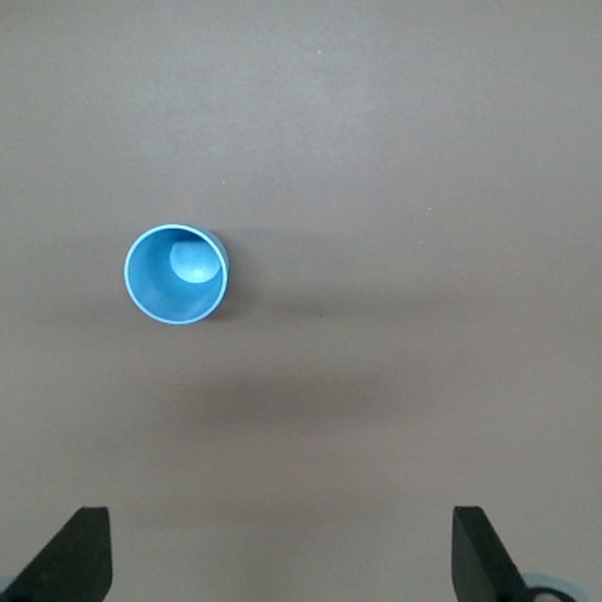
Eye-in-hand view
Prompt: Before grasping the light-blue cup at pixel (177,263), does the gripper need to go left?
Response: yes

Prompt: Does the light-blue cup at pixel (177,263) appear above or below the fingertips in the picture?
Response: above

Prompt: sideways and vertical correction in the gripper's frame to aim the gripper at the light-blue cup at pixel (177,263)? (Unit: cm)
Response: left by 12.5 cm, then up by 6.3 cm

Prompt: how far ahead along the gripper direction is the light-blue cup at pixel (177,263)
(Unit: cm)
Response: roughly 38.7 cm

